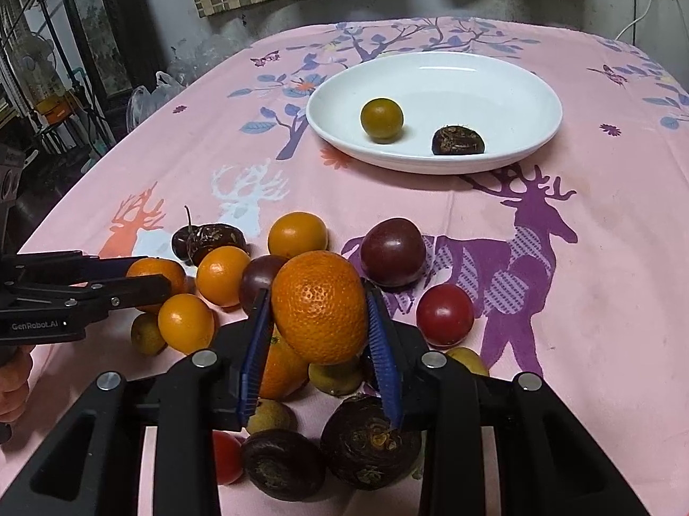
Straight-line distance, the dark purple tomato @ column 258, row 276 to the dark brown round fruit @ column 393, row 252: 7.3 centimeters.
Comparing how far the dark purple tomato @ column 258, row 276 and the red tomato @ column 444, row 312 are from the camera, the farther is the dark purple tomato.
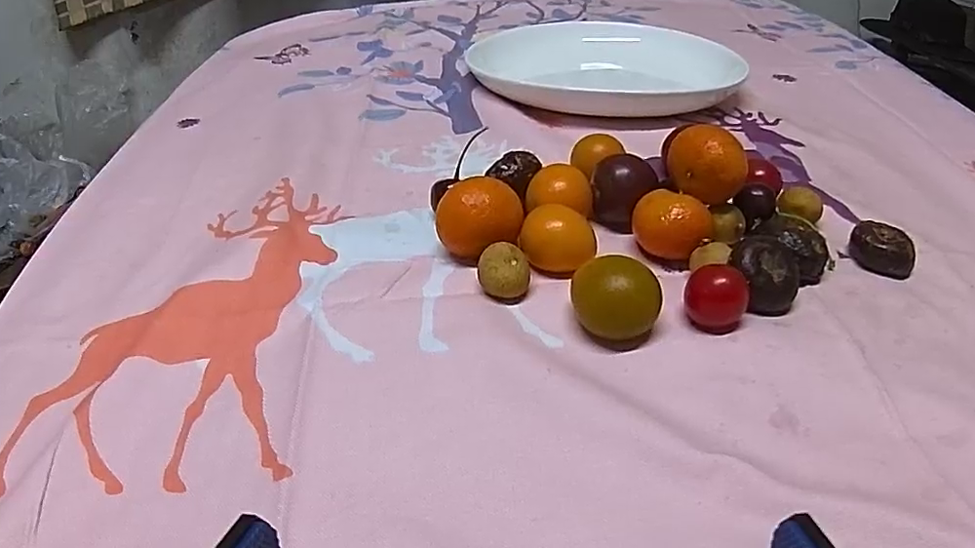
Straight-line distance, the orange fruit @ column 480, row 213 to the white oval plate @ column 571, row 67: 33.3 centimeters.
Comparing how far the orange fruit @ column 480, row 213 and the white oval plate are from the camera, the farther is the white oval plate.
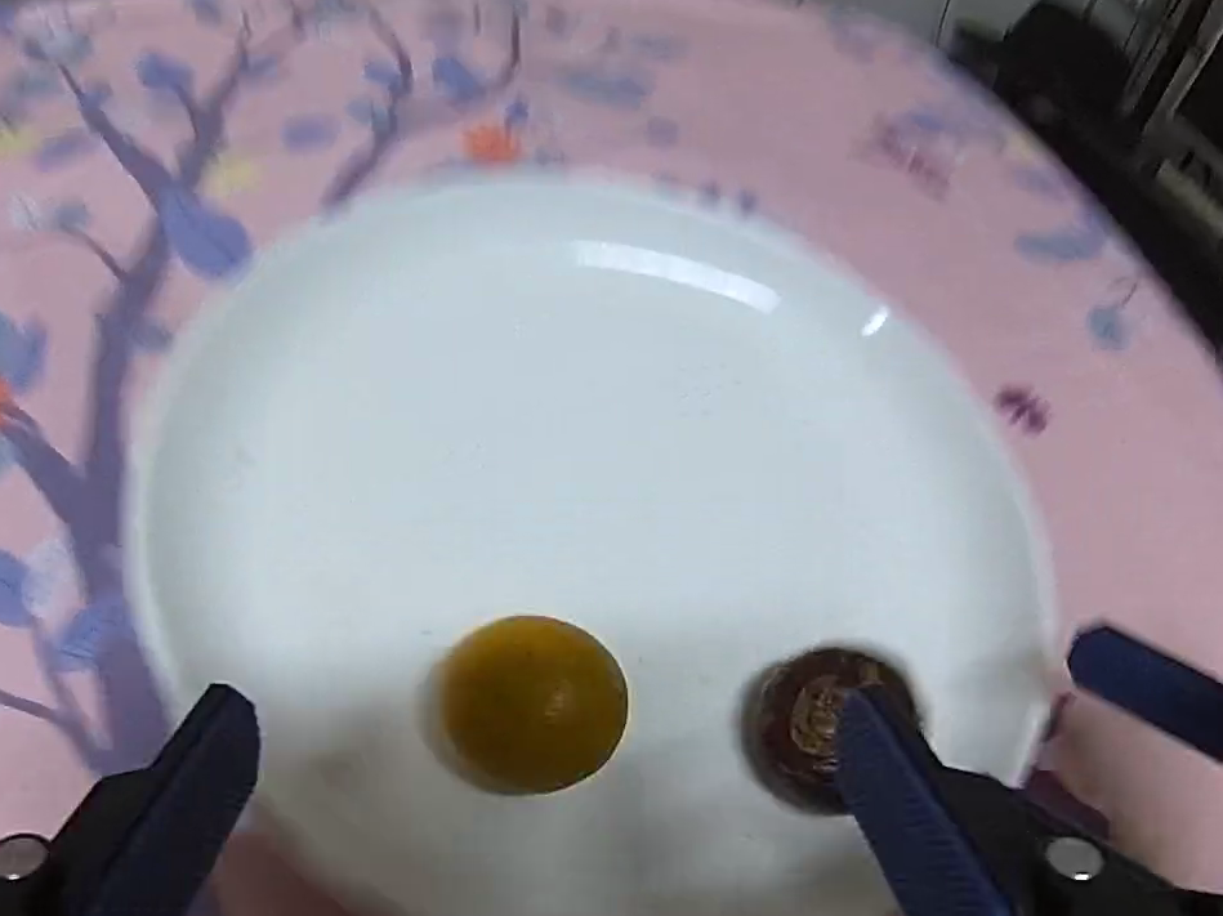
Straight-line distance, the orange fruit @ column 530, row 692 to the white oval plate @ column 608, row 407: 11.5 centimeters.
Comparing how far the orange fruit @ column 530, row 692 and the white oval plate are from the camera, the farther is the white oval plate.
